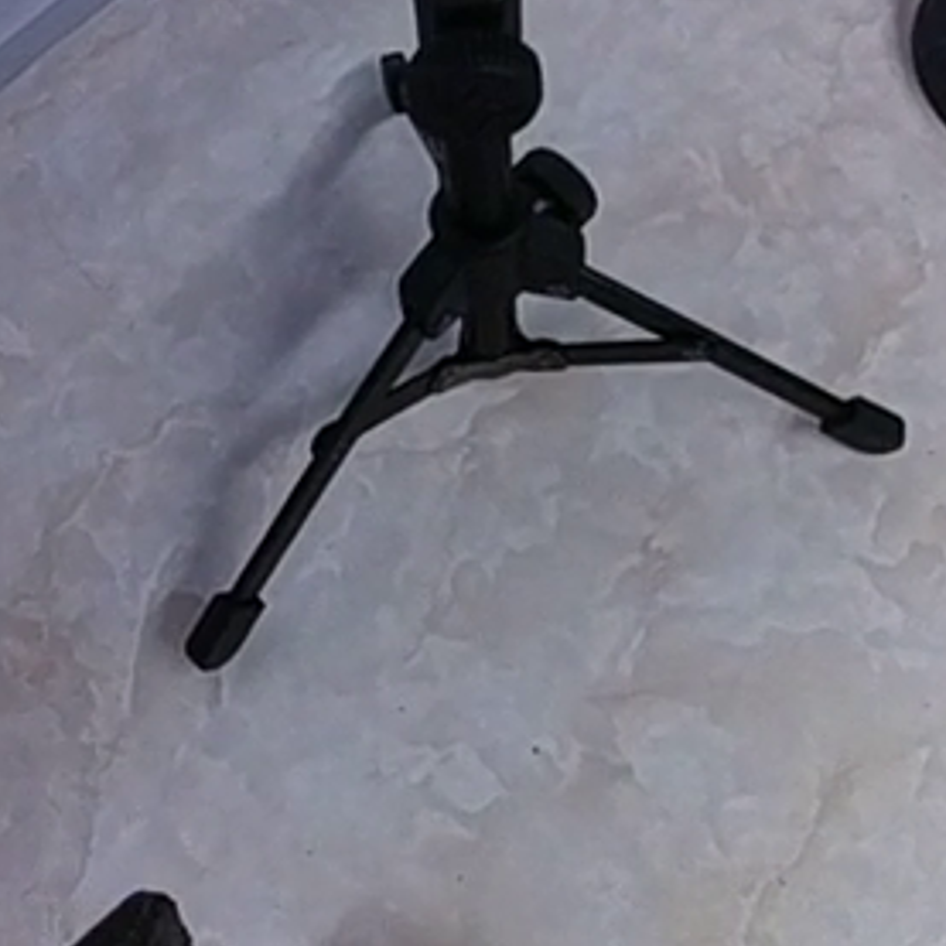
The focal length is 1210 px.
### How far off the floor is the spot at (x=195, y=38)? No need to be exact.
0 millimetres

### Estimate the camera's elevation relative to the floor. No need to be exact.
296 millimetres

